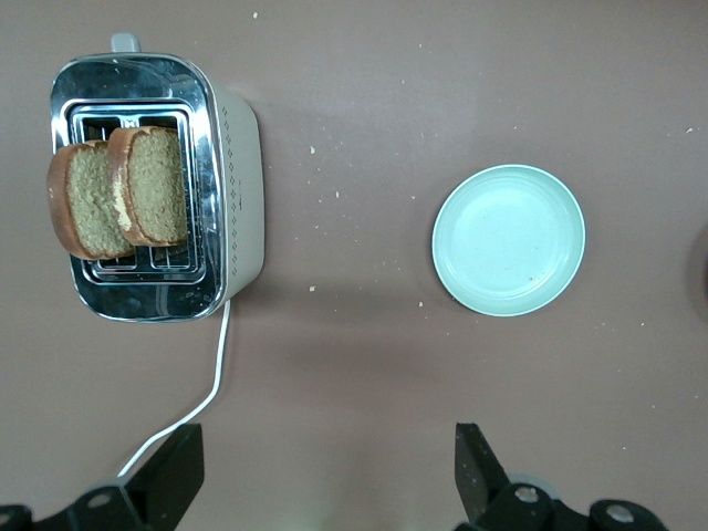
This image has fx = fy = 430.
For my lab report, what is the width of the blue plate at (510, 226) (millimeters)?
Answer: Width-wise, the blue plate at (510, 226) comes in at 197mm.
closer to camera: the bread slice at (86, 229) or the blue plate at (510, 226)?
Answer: In the comparison between the bread slice at (86, 229) and the blue plate at (510, 226), the closer to the camera is the bread slice.
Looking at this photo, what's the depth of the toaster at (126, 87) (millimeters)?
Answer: The distance between the lens and the toaster at (126, 87) is 373mm.
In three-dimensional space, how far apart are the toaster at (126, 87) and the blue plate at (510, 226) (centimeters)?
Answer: The blue plate at (510, 226) lies at a distance from the toaster at (126, 87) of about 45.9cm.
